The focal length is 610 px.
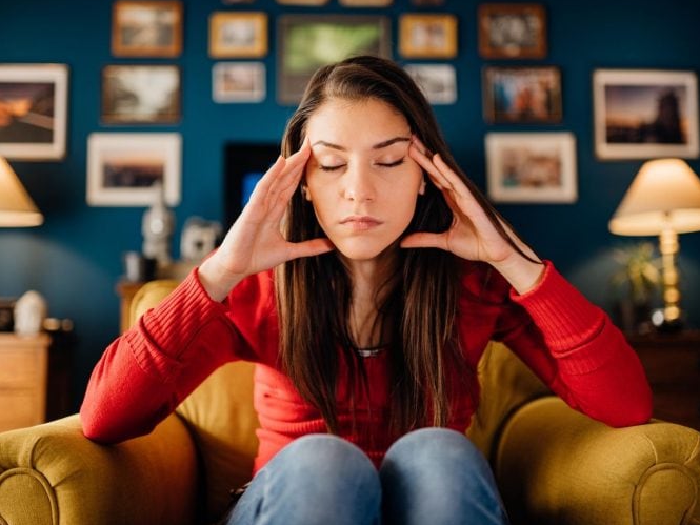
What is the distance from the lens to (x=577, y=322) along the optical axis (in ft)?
3.38

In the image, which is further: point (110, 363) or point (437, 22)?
point (437, 22)

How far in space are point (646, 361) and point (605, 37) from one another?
180 centimetres

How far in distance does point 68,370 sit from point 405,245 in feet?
7.39

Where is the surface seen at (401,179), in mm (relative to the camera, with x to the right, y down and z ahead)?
(89, -144, 1061)

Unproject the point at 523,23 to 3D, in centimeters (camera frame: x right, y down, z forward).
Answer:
(91, -126, 323)

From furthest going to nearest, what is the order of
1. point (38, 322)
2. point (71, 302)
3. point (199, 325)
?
1. point (71, 302)
2. point (38, 322)
3. point (199, 325)

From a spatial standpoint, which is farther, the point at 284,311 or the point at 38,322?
the point at 38,322

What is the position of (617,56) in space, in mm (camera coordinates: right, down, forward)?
(1423, -1098, 3266)

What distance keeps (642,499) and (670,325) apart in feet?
6.15

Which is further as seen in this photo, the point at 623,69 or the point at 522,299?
the point at 623,69

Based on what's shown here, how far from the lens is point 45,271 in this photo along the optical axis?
308 centimetres

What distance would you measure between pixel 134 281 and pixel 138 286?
102 millimetres

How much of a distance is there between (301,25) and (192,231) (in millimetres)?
1242

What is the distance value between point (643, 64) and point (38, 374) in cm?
329

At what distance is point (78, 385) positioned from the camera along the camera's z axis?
301cm

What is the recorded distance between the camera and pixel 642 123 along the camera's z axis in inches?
127

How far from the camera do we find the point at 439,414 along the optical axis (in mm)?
1086

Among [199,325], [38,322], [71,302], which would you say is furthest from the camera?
[71,302]

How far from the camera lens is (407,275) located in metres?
1.19

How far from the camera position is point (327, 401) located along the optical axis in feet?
3.57

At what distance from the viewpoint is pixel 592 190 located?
3.22 meters

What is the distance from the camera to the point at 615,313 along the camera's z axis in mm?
2940
